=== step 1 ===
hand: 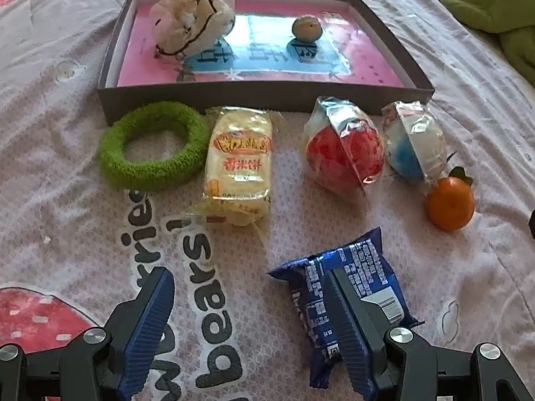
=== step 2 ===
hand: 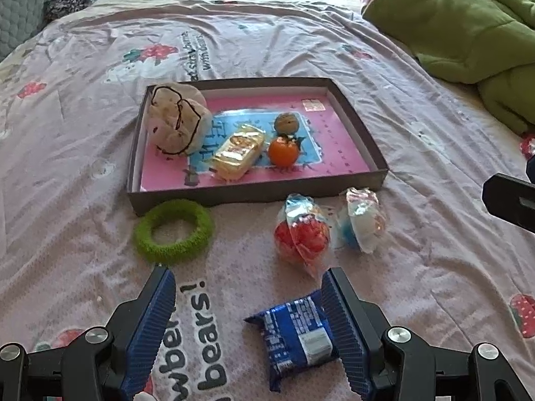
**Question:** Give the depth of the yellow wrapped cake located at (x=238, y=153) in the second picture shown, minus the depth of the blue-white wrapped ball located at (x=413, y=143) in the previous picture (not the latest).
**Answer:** 6.3 inches

